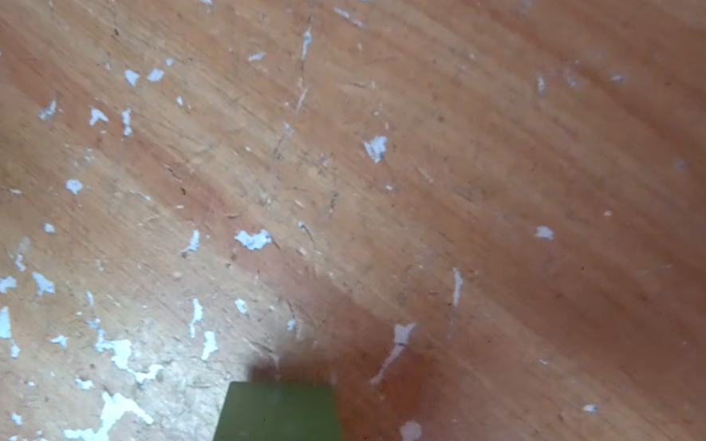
Operator: How far does the camera sit from pixel (509,242)? Reply in plain English.
Robot: Roughly 156 millimetres from the viewpoint.
Operator: Is pixel (99,247) less than 300 millimetres away from where the picture was taken? (Y/N)
Robot: Y
Operator: Determine whether pixel (625,28) is located at a distance greater than 330 millimetres from the camera. (Y/N)
Robot: N
Operator: Pixel (625,28) and pixel (285,139): distance? Reply in plain English.
Robot: Best guess: 91 millimetres.
Operator: How far is pixel (11,427) from where the picture was taken? Reply in plain English.
Robot: Estimated at 174 millimetres.
Operator: Based on this photo, what's the distance between pixel (529,29) and pixel (509,242)? Reply in plain English.
Robot: I get 52 millimetres.
Operator: How far is pixel (75,93) to pixel (99,247)? Reply in plain English.
Robot: 47 millimetres or so.
